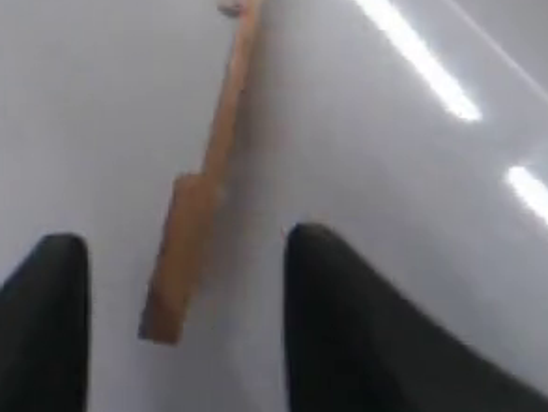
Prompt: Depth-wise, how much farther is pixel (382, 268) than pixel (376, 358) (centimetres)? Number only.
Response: 7.3

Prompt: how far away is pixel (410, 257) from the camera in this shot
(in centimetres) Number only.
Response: 15.9

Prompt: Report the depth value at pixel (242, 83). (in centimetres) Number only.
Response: 15.8

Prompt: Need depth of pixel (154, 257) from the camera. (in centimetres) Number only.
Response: 16.4

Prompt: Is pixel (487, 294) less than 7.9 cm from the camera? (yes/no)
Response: No.

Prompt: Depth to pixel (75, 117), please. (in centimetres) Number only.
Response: 16.4

